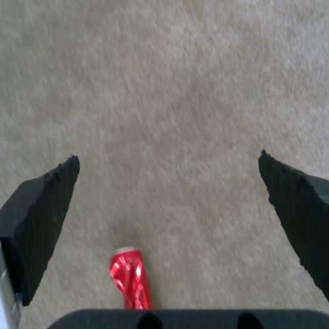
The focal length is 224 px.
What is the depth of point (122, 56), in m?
0.446
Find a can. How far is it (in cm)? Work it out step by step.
Position in the image: (131, 284)
Edges: (114, 283), (147, 276)
Size in the image = √((147 - 114)² + (283 - 276)²) = 34 px
Actual size ≈ 5.0 cm
Depth = focal length · actual size / size in the image = 224 · 5.0 / 34 = 32.9 cm
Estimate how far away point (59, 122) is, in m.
0.431
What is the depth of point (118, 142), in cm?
43.1
